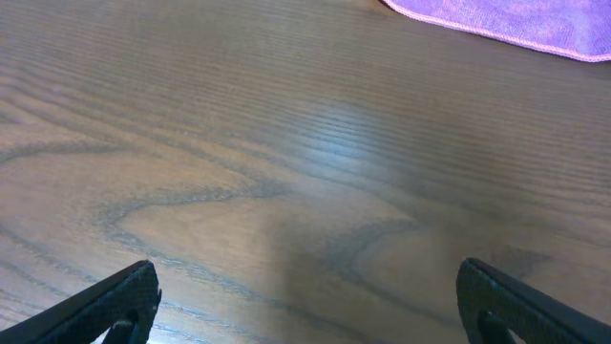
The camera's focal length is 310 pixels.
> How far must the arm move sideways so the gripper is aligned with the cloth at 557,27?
207 mm right
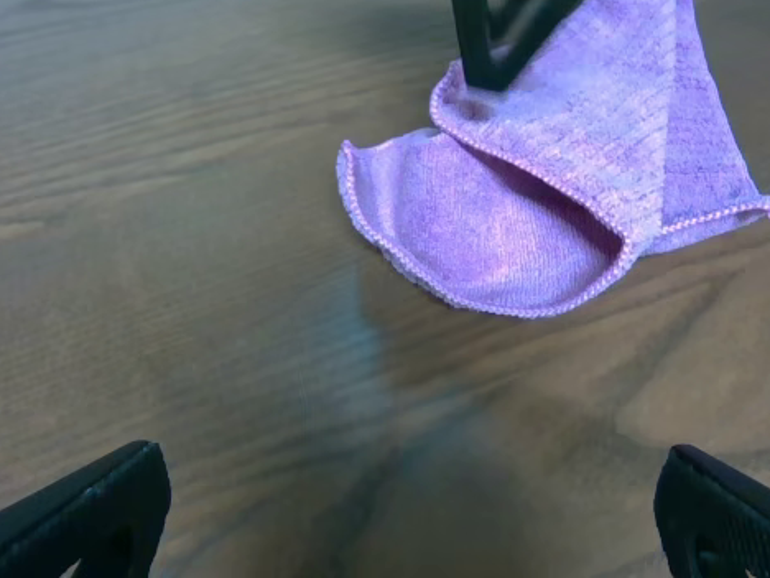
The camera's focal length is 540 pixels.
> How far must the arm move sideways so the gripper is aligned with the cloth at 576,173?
77 mm right
